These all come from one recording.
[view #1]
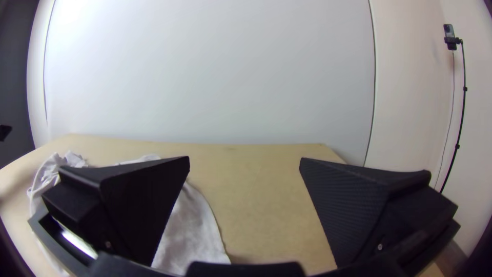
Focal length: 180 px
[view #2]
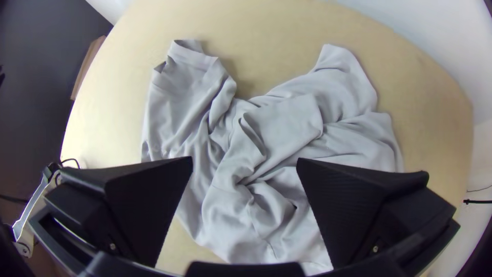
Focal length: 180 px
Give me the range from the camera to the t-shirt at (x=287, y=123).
24.9 cm
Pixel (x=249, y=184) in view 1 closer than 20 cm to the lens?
no
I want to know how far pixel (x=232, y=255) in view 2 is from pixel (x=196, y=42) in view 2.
38.9 cm
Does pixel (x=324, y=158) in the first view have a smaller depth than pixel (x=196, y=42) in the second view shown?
no
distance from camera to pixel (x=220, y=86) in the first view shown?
57.0 cm
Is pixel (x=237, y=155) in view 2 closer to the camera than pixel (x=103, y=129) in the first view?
yes
